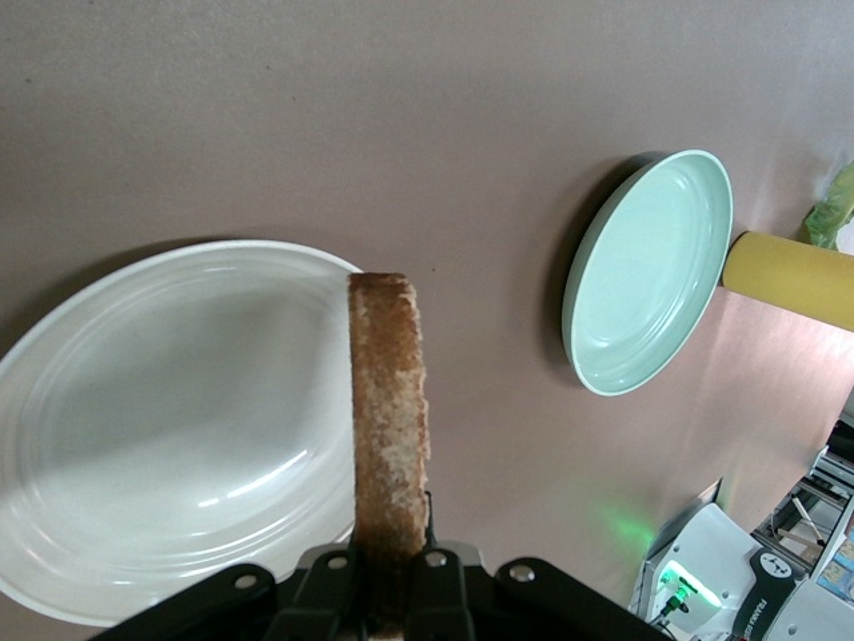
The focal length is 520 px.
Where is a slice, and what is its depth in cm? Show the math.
Position in the image: (390, 441)
Opposite edges: (354, 455), (429, 454)
Apparent size = sqrt((429 - 354)^2 + (455 - 454)^2) = 75 px
True size: about 1.8 cm
Depth = focal length * true size / apparent size = 520 * 1.8 / 75 = 12.5 cm
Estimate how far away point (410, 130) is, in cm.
25.8
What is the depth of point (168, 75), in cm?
19.1
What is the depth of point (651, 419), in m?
0.559
